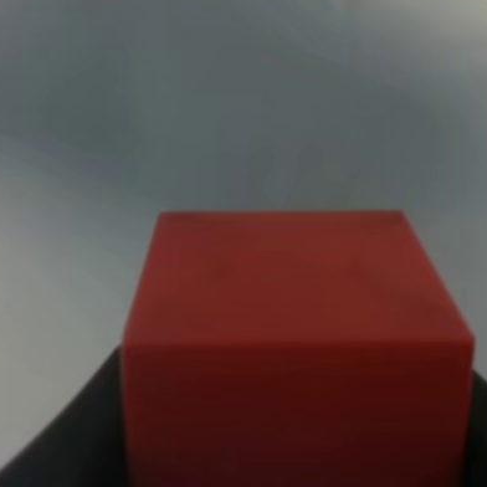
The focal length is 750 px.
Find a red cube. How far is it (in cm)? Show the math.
Position in the image: (297, 326)
Edges: (122, 349), (473, 349)
Apparent span = 473 − 122 = 351 px
Physical span ≈ 4.3 cm
Distance = focal length × physical span ÷ apparent span = 750 × 4.3 ÷ 351 = 9.2 cm
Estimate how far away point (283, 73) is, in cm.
17.0
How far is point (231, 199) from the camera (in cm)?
18.4
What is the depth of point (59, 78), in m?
0.17
